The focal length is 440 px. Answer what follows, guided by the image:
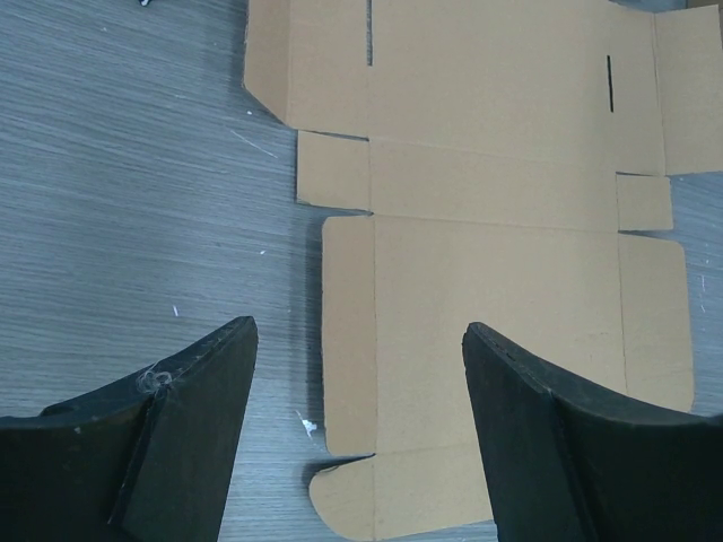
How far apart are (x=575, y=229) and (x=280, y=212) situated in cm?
27.0

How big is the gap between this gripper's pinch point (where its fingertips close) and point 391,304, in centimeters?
19.3

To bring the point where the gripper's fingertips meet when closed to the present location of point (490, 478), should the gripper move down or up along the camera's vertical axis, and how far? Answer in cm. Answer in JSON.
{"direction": "down", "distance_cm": 3.8}

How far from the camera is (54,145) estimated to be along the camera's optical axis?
27.6cm

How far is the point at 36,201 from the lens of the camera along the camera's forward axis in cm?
27.0

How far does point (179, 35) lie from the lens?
306mm

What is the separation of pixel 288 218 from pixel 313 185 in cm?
3.1

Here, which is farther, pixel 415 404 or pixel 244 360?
pixel 415 404

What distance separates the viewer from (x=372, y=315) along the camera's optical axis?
1.097 ft

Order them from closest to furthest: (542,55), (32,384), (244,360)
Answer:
(244,360) → (32,384) → (542,55)

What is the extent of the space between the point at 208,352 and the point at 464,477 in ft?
0.990

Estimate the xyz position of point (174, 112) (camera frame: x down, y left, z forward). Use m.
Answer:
(-0.110, 0.128, 0.301)

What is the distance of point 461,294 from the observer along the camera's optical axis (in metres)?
0.361

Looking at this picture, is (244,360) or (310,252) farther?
(310,252)

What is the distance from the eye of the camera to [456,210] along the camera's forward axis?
366mm

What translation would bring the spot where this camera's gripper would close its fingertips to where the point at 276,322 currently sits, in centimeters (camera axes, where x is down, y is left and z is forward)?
(1.8, 5.8, 16.2)

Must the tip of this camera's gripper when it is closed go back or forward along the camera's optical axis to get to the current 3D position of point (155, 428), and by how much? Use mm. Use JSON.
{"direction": "back", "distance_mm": 71}

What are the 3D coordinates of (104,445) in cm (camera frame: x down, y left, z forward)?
(2.5, 3.7, 6.3)

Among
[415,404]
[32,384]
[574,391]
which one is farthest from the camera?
[415,404]

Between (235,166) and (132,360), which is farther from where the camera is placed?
(235,166)

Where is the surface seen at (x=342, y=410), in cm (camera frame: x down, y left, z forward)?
(9.9, 1.4, 32.0)

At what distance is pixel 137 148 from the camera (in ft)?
0.956

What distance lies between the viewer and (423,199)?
35.7cm

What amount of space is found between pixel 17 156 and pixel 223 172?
0.399 ft

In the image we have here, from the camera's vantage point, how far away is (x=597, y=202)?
1.367 ft

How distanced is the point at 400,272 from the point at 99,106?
23.6cm

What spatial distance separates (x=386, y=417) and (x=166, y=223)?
209 millimetres
